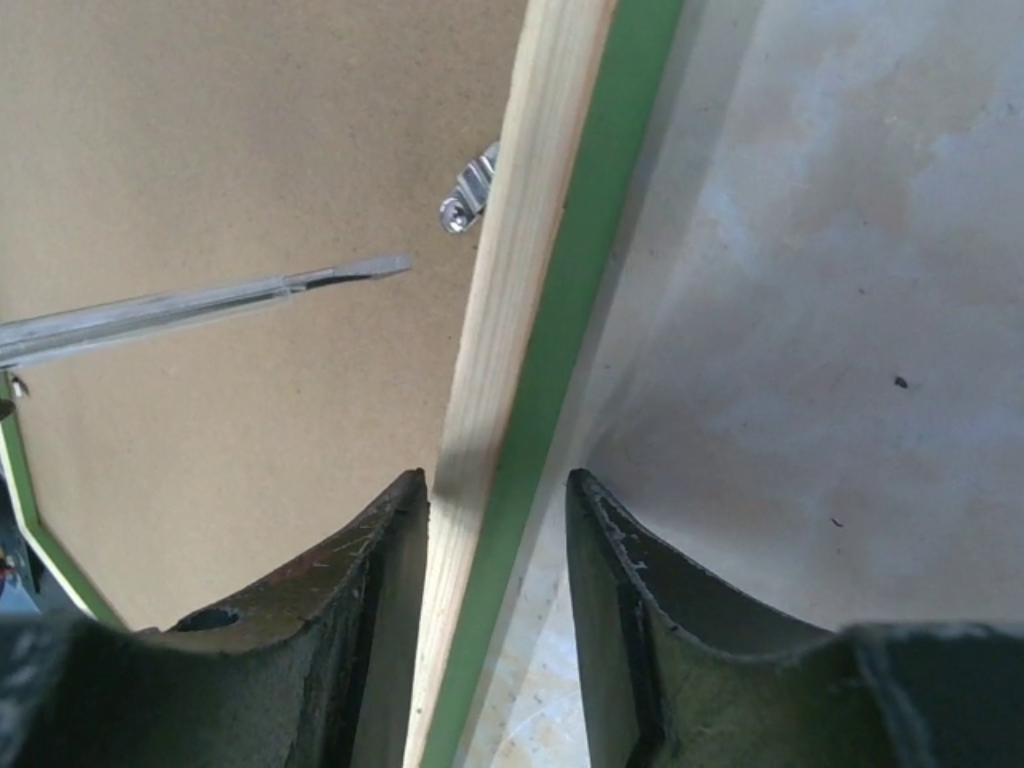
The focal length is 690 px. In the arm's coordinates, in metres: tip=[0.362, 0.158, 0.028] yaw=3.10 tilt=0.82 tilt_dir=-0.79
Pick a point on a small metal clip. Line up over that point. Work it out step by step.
Small metal clip: at (466, 204)
Going straight down, the gripper lands at: (497, 484)
Offset right in the image ~ -0.008 m
Offset up in the image ~ 0.059 m
Image right, in the arm's axes = (cos(yaw), sin(yaw)) = (cos(3.10), sin(3.10)) = (-0.999, 0.042)
Image up, in the arm's axes = (-sin(yaw), cos(yaw)) = (-0.042, -0.999)
Move = offset right * image right + offset up * image up = -0.008 * (-0.999, 0.042) + 0.059 * (-0.042, -0.999) = (0.006, -0.059) m
Target = tip + move = (0.362, 0.158) + (0.006, -0.059) = (0.368, 0.099) m
Length of the move = sqrt(0.006**2 + (-0.059)**2) = 0.059 m
Lined up to begin with (within 0.02 m)? 0.059 >= 0.02, so no
